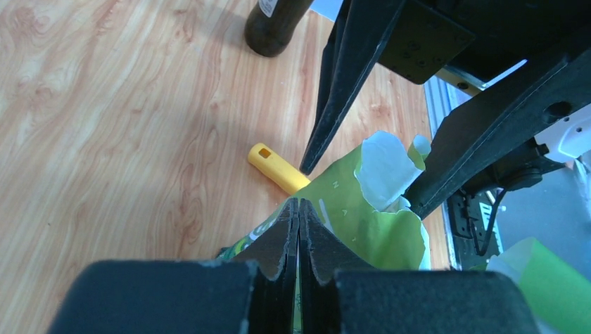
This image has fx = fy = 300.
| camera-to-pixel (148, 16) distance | 36.8 cm |
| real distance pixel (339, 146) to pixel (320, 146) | 28.9 cm |
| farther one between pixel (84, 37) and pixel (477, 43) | pixel (84, 37) |
